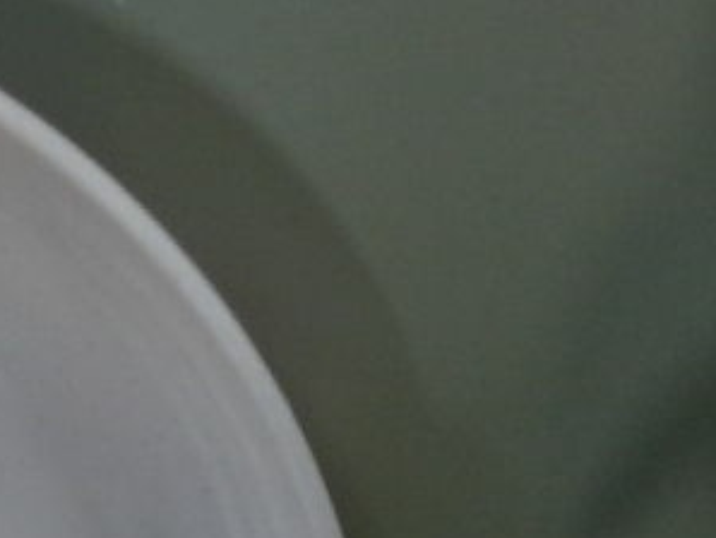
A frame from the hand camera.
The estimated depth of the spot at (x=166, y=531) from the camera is 6.0 inches.
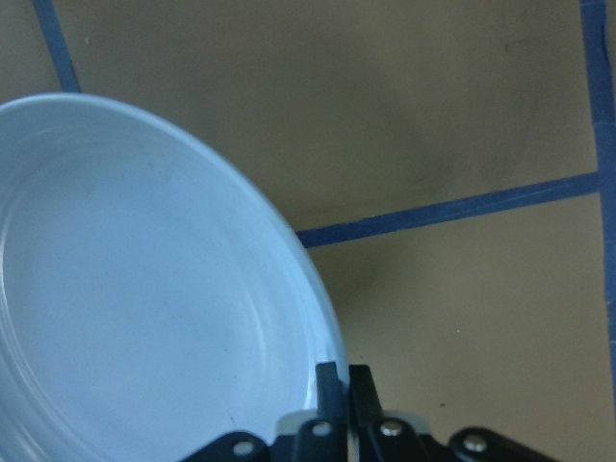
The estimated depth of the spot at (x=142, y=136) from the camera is 7.8 inches.
